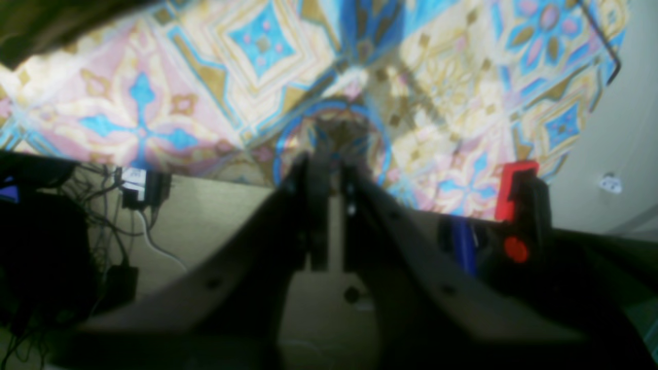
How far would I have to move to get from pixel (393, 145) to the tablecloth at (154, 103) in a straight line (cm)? 15.6
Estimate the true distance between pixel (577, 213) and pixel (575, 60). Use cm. 15.0
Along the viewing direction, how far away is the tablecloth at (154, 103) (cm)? 16.4
